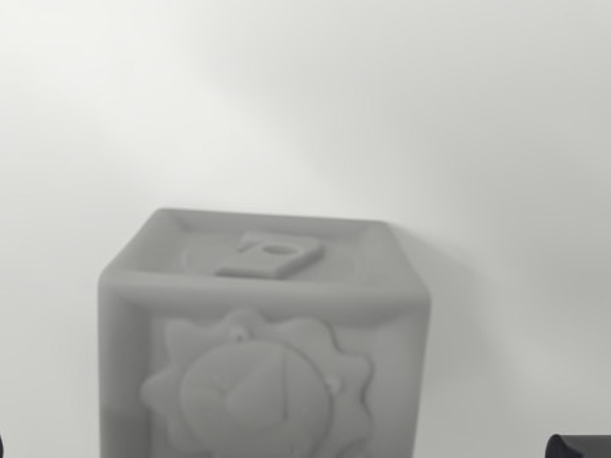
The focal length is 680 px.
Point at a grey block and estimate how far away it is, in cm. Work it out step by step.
Pixel: (264, 338)
Edges: (99, 379), (418, 393)
Apparent size = √((418 − 99)² + (393 − 379)²) = 319 px
Physical size ≈ 5.4 cm
Depth = focal length × physical size ÷ apparent size = 680 × 5.4 ÷ 319 = 11.5 cm
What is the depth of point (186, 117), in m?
0.153
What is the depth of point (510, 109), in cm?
15.3
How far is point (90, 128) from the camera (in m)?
0.154
